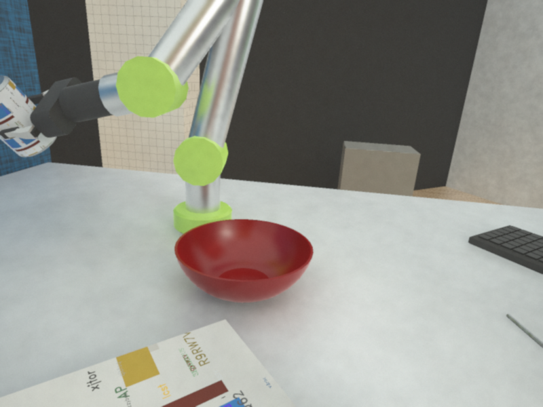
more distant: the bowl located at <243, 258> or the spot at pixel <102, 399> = the bowl located at <243, 258>
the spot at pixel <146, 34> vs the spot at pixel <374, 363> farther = the spot at pixel <146, 34>
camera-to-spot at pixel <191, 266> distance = 456 mm
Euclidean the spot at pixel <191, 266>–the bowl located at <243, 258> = 84 mm
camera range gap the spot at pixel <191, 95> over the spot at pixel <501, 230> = 614 mm
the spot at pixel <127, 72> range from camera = 461 mm
